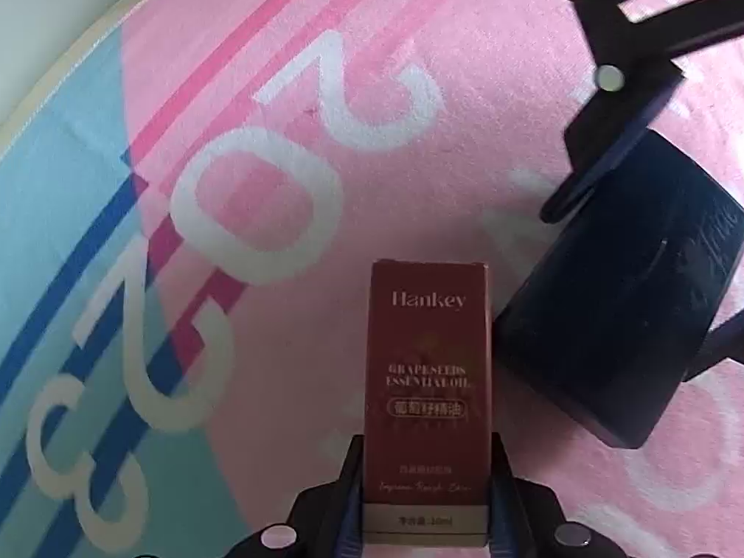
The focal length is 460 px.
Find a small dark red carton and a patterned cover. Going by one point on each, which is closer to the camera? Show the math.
Small dark red carton: pixel (425, 456), depth ~ 9.7 cm
Patterned cover: pixel (130, 366), depth ~ 12.7 cm
Depths: 9.7 < 12.7
Answer: small dark red carton
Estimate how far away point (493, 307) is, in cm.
13.1
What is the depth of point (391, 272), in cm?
10.6
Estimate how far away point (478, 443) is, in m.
0.098
